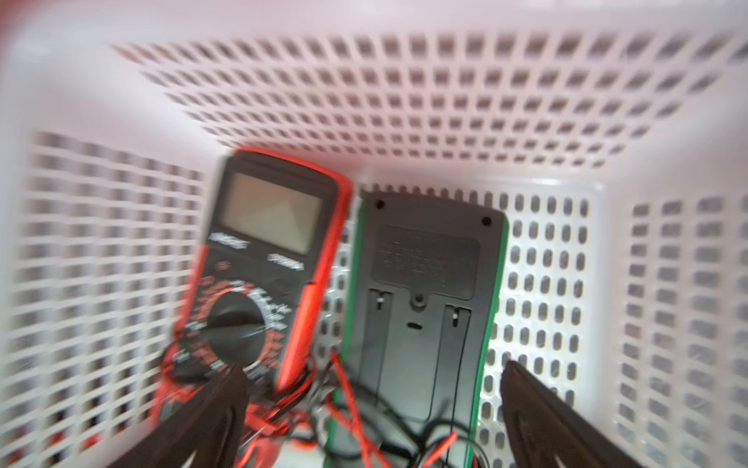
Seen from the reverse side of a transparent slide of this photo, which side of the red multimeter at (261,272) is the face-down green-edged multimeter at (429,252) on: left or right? left
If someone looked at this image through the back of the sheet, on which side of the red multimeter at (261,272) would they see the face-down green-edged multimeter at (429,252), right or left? left
